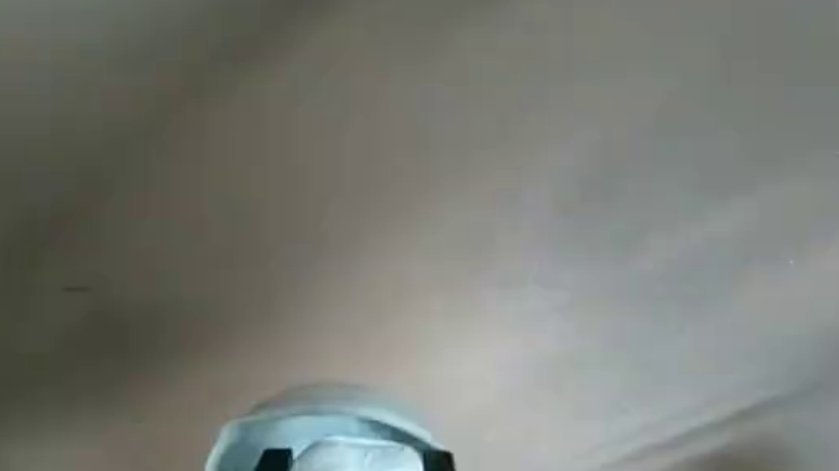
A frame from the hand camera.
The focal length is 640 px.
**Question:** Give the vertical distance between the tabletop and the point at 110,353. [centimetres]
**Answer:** It's 0.0 cm up.

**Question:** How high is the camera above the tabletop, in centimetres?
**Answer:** The camera is at 29.1 cm.

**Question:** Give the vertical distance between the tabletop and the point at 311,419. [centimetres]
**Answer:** It's 17.6 cm up.

